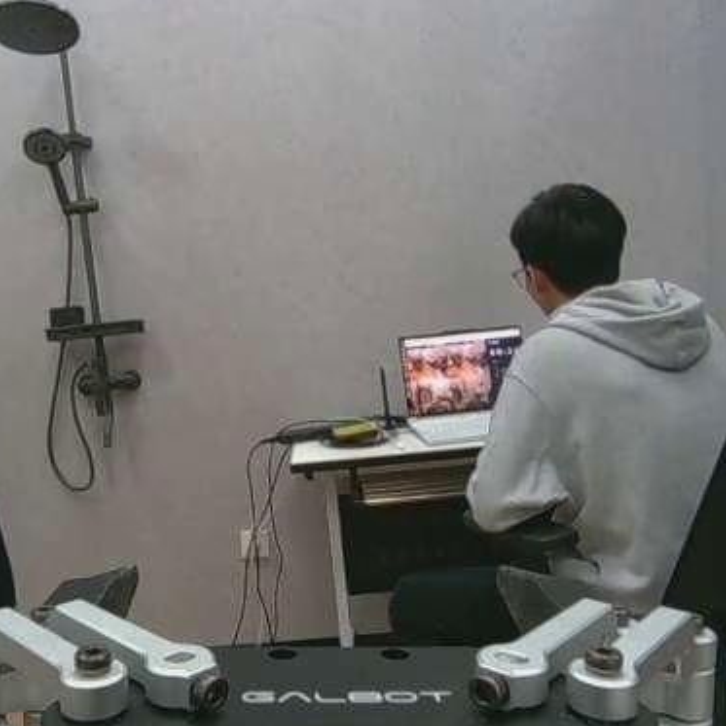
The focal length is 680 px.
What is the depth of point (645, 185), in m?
2.01
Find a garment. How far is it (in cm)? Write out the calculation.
Location: (617, 401)
Opposite edges: (568, 522), (671, 284)
Apparent size = √((671 − 568)² + (522 − 284)²) = 259 px
True size ≈ 43.1 cm
Depth = focal length × true size / apparent size = 680 × 43.1 / 259 = 113.2 cm
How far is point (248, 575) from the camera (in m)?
2.11
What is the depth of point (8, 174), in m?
2.01
